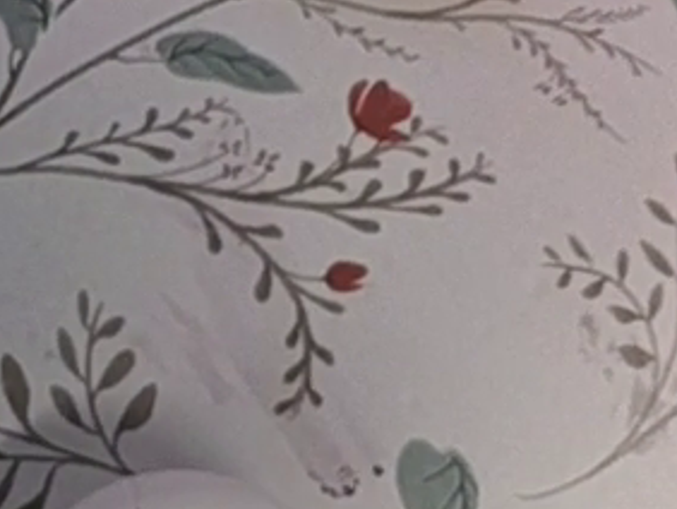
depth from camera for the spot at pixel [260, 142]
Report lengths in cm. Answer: 12.6 centimeters.
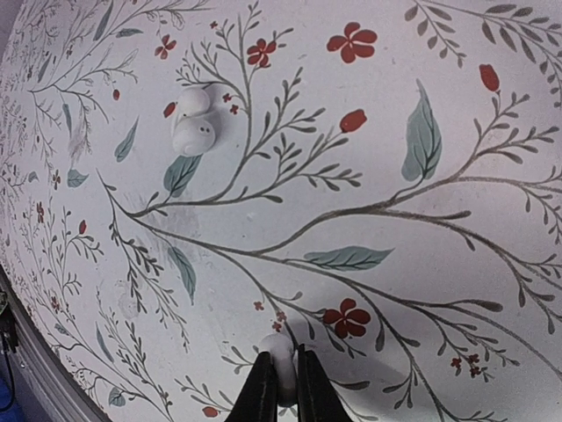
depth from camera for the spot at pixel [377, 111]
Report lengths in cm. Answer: 9.0 centimeters.
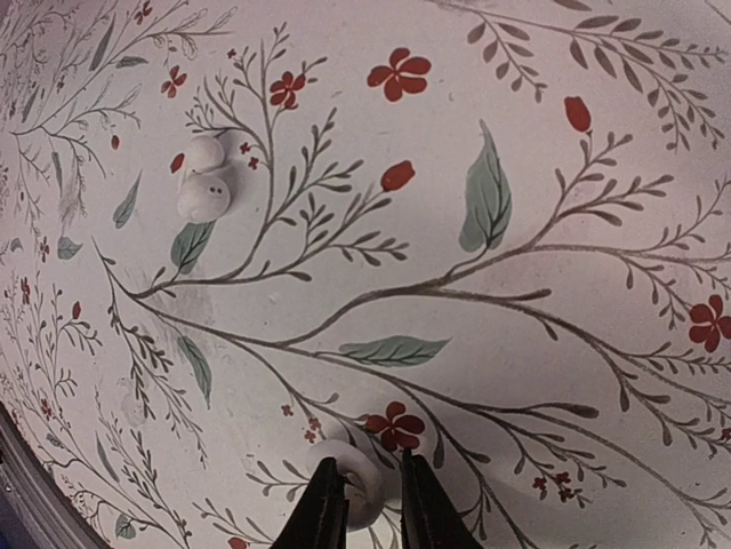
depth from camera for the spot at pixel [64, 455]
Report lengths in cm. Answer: 17.6 centimeters.
